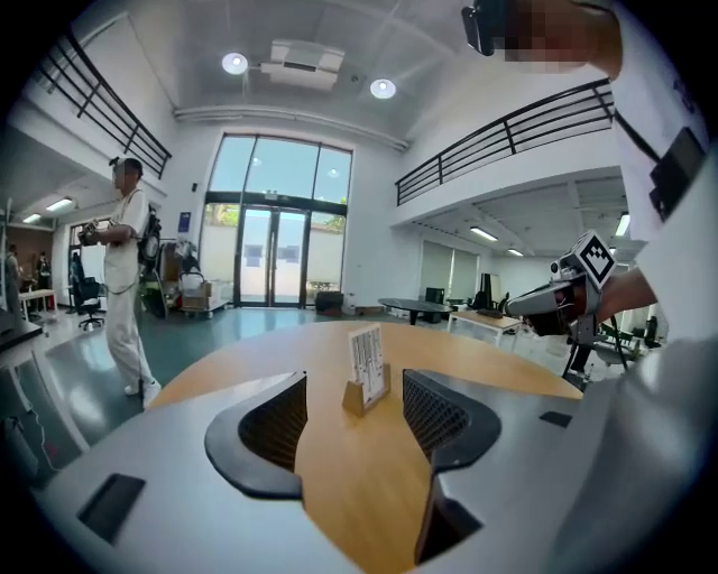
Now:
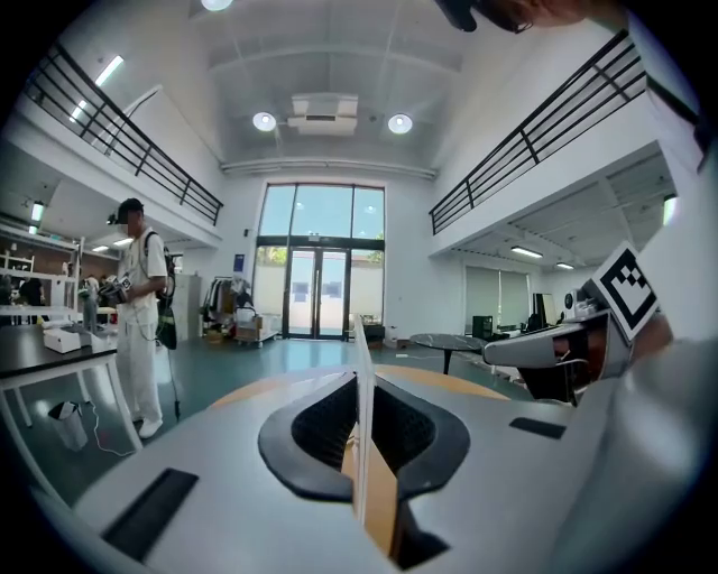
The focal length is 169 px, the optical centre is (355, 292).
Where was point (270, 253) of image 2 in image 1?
[219, 214]
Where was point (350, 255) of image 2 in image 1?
[310, 217]
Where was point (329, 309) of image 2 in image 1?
[285, 275]
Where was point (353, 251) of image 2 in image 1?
[314, 214]
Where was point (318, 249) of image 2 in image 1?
[274, 209]
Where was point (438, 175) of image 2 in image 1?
[409, 147]
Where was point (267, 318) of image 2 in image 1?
[217, 285]
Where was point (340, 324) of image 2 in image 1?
[297, 291]
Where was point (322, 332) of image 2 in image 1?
[277, 299]
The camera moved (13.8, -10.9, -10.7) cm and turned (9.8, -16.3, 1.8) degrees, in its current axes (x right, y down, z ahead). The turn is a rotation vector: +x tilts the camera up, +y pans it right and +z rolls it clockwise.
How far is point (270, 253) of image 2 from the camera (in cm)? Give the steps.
Same point in image 1: (219, 214)
Lens distortion: too large to triangulate
Depth by eye ≈ 386.0 cm
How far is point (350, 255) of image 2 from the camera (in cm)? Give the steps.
Same point in image 1: (310, 217)
Lens distortion: small
With the camera's turn undone = (310, 217) rotated by (-9.8, 16.3, -1.8) degrees = (359, 252)
Shift in x = 359 - 350 = 9 px, too small to triangulate
Depth by eye ≈ 403.9 cm
